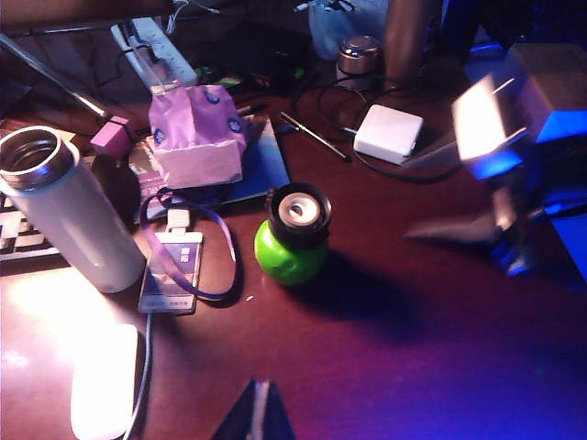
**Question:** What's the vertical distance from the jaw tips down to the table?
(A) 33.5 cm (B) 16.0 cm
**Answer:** A

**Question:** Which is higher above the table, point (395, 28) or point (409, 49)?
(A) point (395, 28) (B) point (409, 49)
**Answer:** A

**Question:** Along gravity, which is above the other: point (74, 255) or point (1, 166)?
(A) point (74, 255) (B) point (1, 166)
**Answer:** B

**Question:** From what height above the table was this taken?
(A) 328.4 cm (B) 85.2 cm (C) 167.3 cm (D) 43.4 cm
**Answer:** D

